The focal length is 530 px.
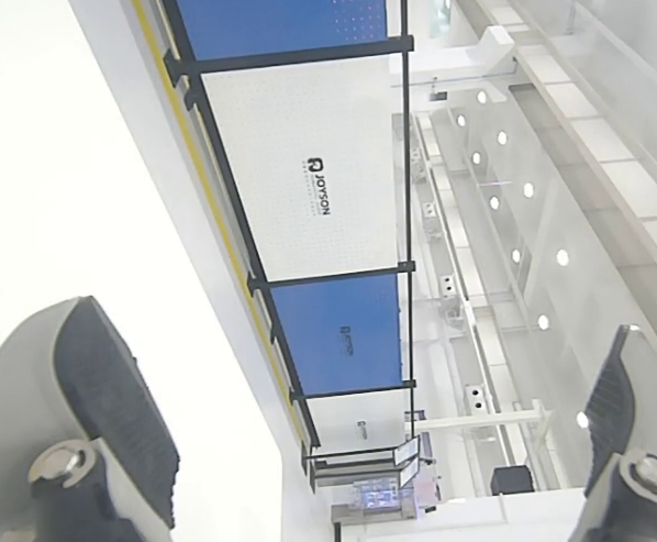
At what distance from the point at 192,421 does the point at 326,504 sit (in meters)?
3.830

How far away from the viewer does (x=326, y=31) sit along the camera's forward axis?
2.065m

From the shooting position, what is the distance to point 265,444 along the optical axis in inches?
34.17

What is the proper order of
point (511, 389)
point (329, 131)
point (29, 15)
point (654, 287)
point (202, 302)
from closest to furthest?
1. point (29, 15)
2. point (202, 302)
3. point (329, 131)
4. point (654, 287)
5. point (511, 389)

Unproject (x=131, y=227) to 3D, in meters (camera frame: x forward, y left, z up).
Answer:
(0.472, 0.180, 0.039)

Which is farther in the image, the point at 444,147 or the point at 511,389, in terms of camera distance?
the point at 444,147

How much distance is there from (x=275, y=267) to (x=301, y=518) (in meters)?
1.641

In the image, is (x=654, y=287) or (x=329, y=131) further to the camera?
(x=654, y=287)

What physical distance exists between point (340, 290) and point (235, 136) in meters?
1.045

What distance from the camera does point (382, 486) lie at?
388.9 cm

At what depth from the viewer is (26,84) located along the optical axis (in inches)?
13.52

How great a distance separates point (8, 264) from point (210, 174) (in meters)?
2.157

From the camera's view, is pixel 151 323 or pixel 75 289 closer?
pixel 75 289

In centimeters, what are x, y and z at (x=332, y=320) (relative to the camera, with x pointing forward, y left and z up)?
(303.3, -3.2, -31.1)

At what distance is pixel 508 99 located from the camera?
6453 mm

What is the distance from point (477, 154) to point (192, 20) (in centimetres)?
560.5

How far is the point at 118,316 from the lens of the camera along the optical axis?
0.424 metres

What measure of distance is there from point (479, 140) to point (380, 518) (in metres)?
5.228

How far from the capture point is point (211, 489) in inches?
23.60

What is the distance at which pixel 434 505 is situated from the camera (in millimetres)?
3811

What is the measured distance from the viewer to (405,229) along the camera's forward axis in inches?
103.38

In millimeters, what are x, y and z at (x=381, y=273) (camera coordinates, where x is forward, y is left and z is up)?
(2807, -312, -18)

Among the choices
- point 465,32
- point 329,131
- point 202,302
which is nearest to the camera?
point 202,302
